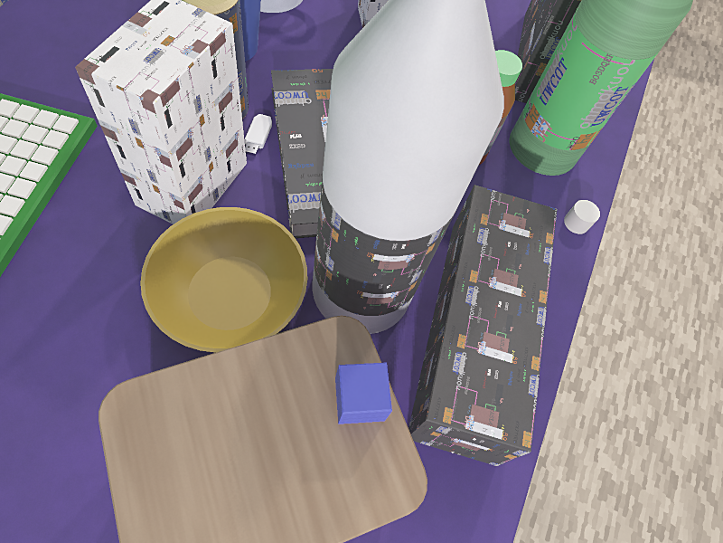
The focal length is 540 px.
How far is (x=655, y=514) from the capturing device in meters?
1.22

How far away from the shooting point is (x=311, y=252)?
484 mm

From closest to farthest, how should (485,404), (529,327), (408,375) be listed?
(485,404), (529,327), (408,375)

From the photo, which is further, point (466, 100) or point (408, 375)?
point (408, 375)

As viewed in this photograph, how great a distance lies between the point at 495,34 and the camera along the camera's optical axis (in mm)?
655

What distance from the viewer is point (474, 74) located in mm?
235

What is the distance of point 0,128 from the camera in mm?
486

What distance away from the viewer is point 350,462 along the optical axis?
0.31m

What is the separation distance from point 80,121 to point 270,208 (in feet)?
0.64

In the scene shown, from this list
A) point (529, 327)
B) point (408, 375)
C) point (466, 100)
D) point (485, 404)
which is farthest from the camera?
point (408, 375)

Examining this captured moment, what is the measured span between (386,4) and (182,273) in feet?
0.96

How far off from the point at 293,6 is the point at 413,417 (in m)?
0.49

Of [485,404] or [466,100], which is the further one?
[485,404]

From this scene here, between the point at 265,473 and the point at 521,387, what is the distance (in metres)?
0.19

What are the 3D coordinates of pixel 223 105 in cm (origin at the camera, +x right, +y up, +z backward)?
(-10.9, 13.1, -42.5)

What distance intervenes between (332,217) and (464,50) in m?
0.14

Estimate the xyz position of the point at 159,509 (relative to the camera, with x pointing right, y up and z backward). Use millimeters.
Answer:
(-107, -126, -285)

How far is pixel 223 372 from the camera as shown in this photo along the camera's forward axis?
0.32 m

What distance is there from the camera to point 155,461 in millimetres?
295

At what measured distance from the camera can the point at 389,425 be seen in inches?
12.59

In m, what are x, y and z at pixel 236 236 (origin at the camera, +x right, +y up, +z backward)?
(-0.108, 0.030, -0.466)

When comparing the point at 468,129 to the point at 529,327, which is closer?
the point at 468,129

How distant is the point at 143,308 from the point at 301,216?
152 mm
